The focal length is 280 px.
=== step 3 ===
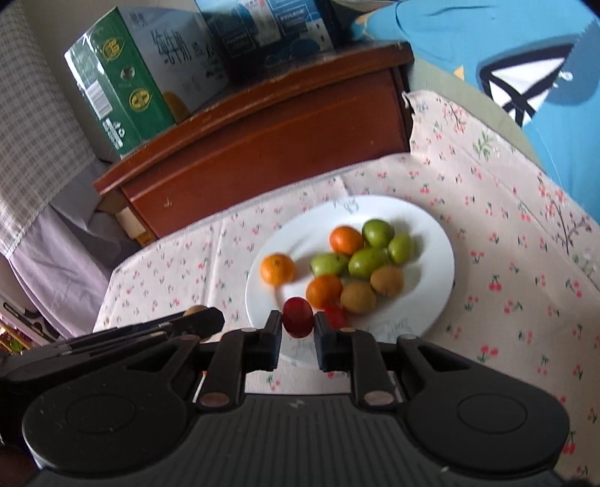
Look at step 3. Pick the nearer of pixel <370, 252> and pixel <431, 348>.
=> pixel <431, 348>
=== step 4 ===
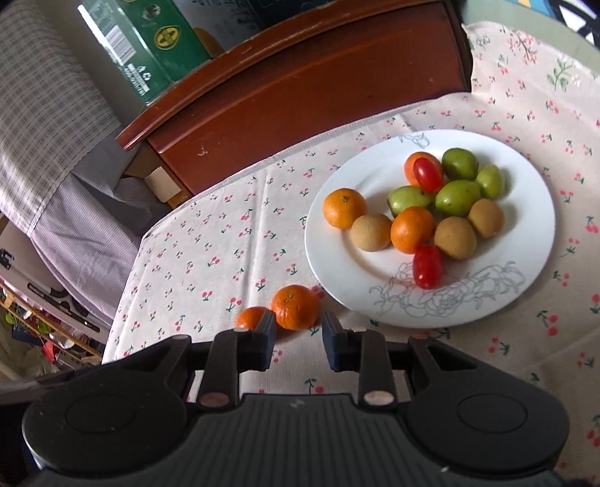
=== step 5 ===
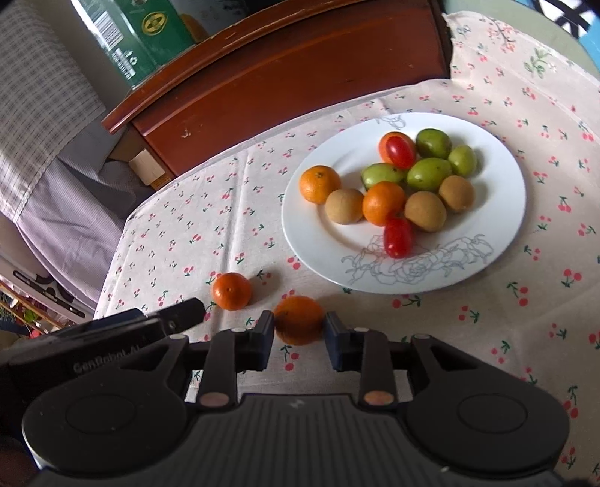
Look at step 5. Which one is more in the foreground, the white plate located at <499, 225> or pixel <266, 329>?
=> pixel <266, 329>
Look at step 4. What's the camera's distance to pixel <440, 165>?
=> 0.185 metres
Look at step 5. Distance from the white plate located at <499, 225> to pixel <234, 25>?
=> 0.314 metres
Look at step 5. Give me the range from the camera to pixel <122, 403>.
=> 0.048 metres
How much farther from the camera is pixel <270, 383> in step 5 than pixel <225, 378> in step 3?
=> 0.101 metres
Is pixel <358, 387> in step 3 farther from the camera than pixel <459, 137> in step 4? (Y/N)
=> N
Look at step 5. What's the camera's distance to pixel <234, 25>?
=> 0.223 metres
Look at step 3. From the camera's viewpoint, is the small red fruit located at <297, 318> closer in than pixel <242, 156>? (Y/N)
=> Y
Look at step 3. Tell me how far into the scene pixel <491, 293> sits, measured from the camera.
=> 0.191 metres
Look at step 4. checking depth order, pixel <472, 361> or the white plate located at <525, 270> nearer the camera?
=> pixel <472, 361>
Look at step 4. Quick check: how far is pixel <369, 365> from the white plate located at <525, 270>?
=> 0.128 metres
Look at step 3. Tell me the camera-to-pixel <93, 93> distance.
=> 0.254 metres
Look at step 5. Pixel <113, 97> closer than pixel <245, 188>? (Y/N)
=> N
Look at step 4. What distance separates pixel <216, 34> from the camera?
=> 0.262 metres
